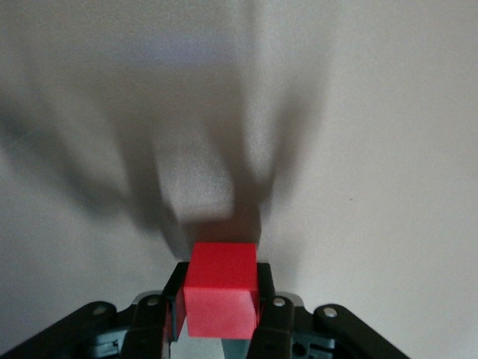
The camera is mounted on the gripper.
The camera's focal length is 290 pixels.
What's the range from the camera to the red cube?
The camera is 13.1 cm from the red cube.
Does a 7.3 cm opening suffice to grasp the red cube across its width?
Yes.
